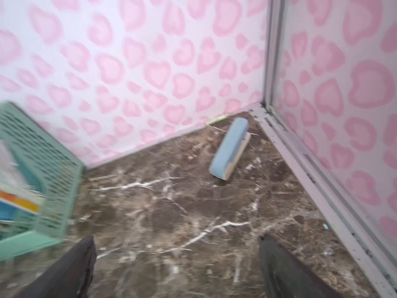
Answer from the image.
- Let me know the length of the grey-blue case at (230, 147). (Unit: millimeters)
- About 151mm.
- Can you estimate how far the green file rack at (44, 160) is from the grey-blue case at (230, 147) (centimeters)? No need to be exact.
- About 52cm.
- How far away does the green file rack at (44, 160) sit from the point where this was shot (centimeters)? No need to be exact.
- About 48cm.
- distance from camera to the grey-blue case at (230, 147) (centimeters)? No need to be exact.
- About 39cm.
